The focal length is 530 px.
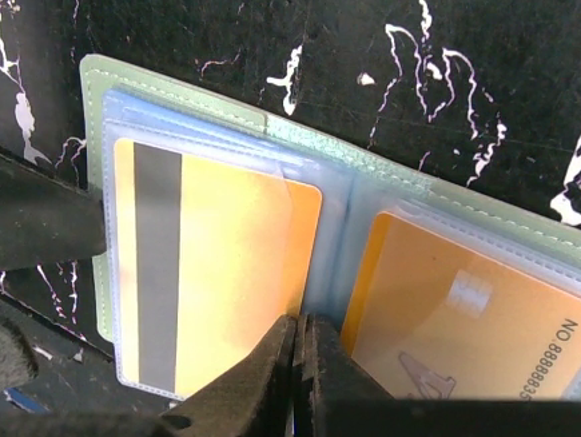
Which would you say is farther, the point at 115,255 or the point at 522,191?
the point at 115,255

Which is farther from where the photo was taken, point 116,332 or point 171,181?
point 116,332

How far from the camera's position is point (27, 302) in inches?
9.09

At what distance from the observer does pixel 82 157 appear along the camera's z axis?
17.5 cm

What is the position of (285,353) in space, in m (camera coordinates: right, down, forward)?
(-0.001, 0.028, 0.108)

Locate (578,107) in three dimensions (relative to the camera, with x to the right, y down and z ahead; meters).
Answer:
(0.055, -0.021, 0.099)

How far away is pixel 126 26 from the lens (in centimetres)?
14.5

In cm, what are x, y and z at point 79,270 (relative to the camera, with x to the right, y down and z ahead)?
(-7.9, 2.0, 20.1)

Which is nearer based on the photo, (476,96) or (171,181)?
(476,96)

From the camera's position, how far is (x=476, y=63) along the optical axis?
105 millimetres

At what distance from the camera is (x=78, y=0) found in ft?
0.49

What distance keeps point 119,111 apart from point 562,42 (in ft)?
0.35

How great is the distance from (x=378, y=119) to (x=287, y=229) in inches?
1.40

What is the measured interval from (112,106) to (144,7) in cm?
2.7

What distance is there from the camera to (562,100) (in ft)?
0.33

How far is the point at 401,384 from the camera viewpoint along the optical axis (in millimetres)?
132

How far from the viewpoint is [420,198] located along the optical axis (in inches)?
4.62

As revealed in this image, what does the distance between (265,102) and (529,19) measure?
0.06m

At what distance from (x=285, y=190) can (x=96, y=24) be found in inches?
2.79

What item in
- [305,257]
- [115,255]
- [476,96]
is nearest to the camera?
[476,96]

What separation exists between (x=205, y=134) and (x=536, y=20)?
7.9cm

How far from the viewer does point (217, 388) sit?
0.09 meters

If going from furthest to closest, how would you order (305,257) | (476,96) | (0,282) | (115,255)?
(0,282)
(115,255)
(305,257)
(476,96)
